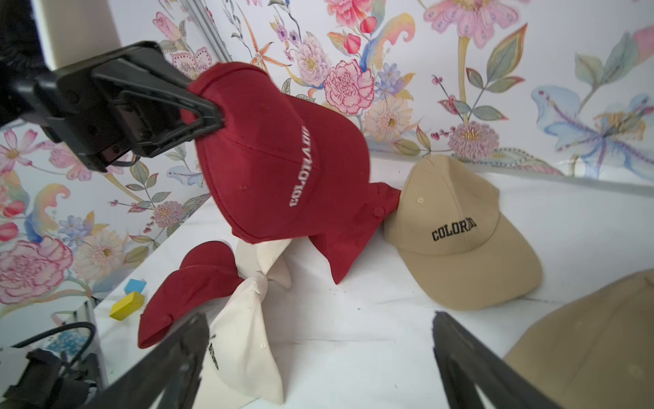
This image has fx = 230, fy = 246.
With respect to the fingers, the dark red cap near column 283, row 158 is located on the left.
Looking through the wrist camera, the vertical separation between the gripper's forward line and the dark red cap near column 283, row 158 is 3.3 cm up.
